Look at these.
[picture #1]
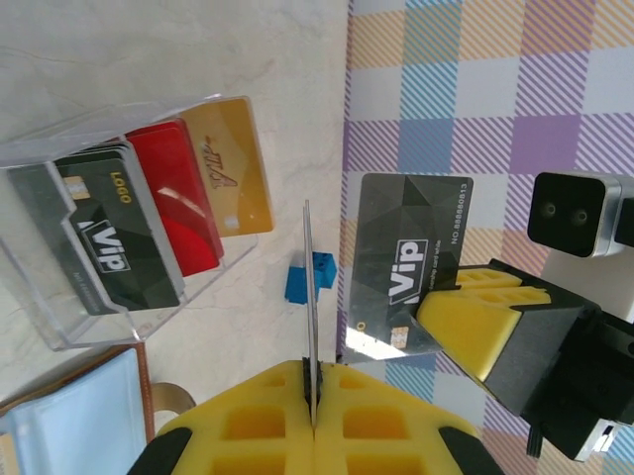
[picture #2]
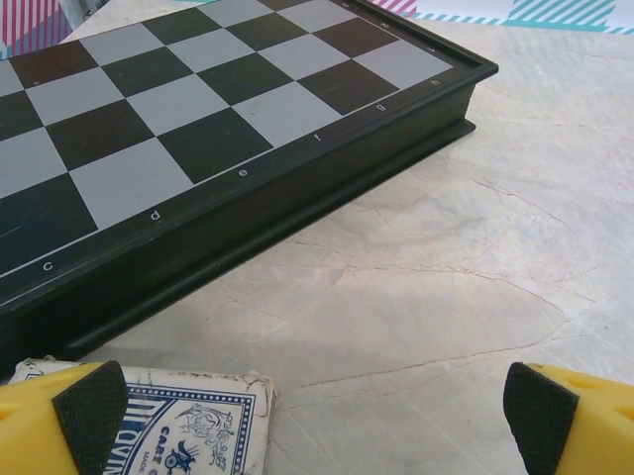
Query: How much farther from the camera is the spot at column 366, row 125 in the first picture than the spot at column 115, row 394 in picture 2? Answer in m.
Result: 0.594 m
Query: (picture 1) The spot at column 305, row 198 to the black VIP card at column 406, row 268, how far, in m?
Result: 0.342 m
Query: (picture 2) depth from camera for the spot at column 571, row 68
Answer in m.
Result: 0.298 m
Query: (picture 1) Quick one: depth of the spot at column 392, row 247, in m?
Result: 0.163 m
